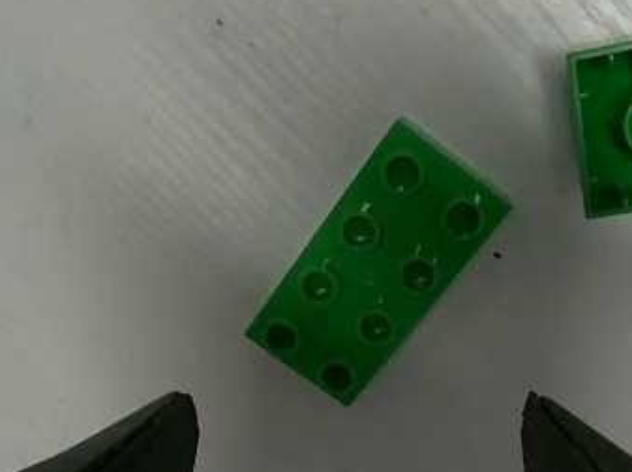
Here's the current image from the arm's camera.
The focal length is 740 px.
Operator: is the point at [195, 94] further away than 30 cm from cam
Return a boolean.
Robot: False
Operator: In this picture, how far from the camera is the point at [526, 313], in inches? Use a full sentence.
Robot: Relative to the camera, the point at [526, 313] sits at a depth of 6.7 in.
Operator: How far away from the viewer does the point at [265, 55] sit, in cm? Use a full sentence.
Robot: Relative to the camera, the point at [265, 55] sits at a depth of 16.9 cm.
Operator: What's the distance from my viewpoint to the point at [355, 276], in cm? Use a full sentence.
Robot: The point at [355, 276] appears at a camera distance of 16.8 cm.
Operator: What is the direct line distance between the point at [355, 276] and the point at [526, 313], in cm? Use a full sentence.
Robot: The segment joining the point at [355, 276] and the point at [526, 313] has a length of 4.2 cm.
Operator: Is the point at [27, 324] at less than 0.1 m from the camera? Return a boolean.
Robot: False
